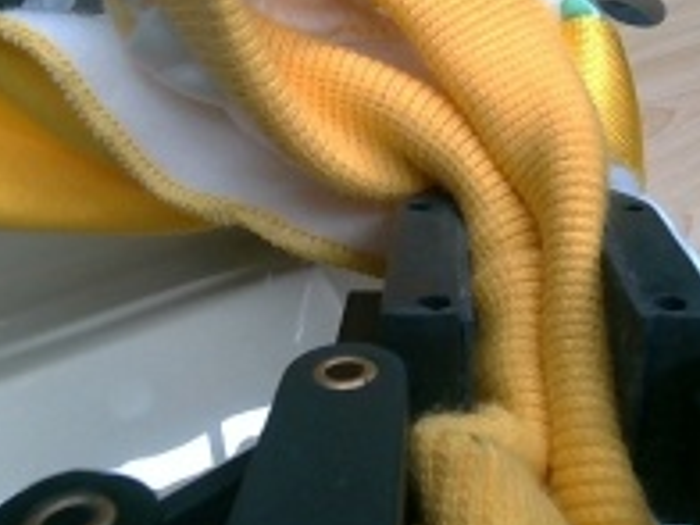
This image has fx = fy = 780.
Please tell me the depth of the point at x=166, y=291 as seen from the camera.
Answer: Roughly 31.2 centimetres
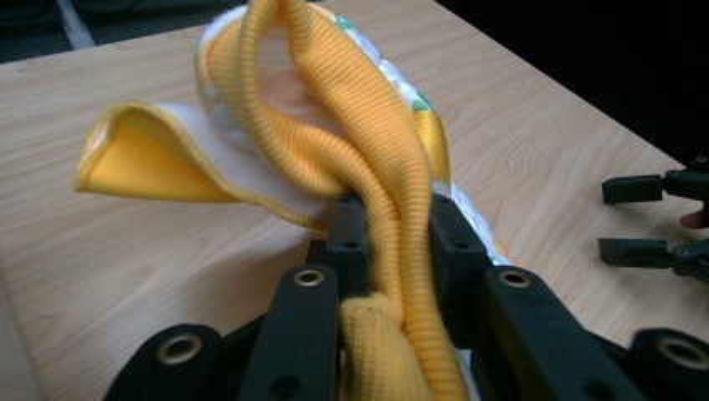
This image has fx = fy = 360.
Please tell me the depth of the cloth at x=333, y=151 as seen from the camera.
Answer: Roughly 10.8 centimetres
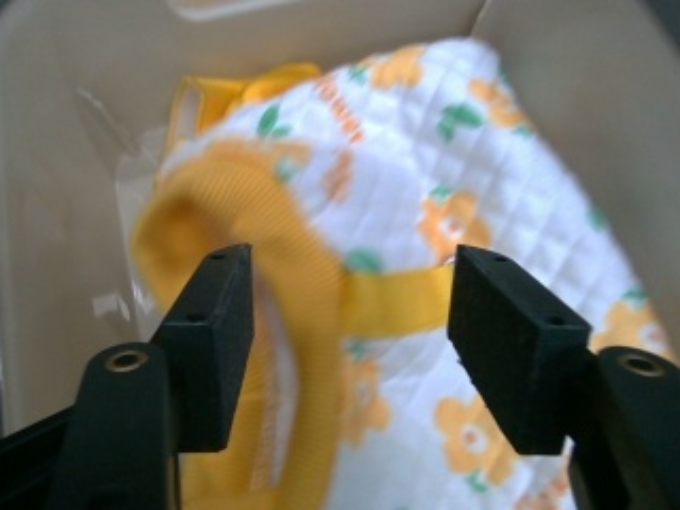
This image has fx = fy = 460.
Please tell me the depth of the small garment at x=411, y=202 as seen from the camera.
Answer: Roughly 16.2 centimetres
